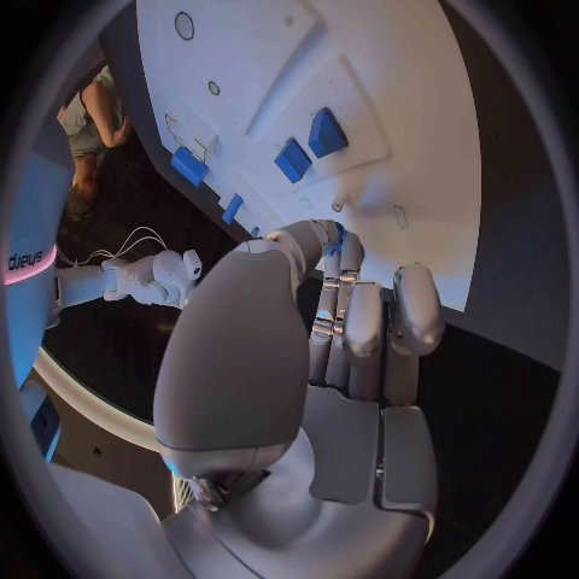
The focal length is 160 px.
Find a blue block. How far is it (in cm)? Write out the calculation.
Position in the image: (292, 159)
Edges: (282, 148), (303, 173)
Apparent span = sqrt((303 - 282)**2 + (173 - 148)**2) = 33 px
True span ~ 2.1 cm
Depth = focal length * true span / apparent span = 160 * 2.1 / 33 = 10.2 cm
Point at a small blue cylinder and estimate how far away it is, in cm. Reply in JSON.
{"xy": [234, 205], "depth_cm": 22.9}
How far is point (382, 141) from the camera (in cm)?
7.1
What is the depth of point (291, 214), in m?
0.213
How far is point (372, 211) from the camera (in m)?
0.128
